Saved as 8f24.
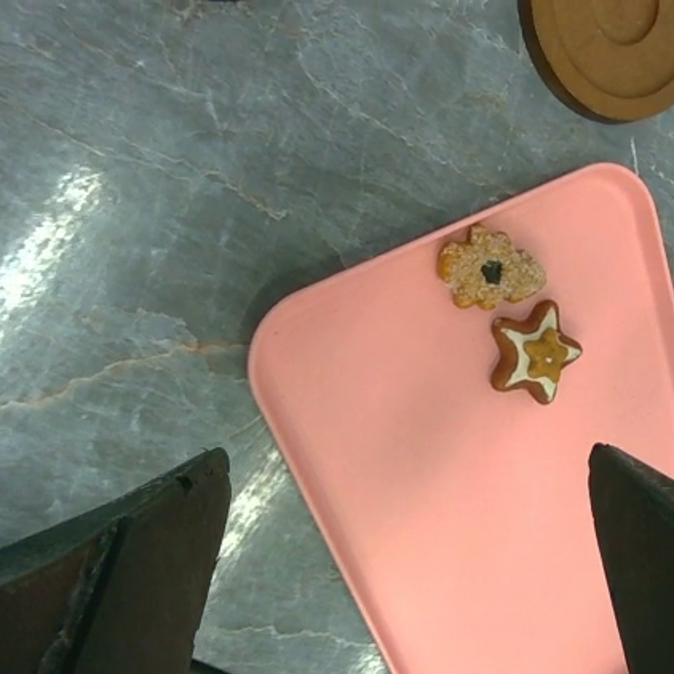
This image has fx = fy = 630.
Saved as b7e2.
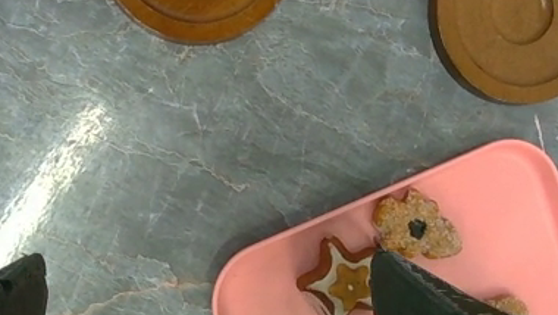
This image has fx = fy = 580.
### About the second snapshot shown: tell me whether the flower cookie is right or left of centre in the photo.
Right

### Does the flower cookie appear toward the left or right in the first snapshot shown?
Right

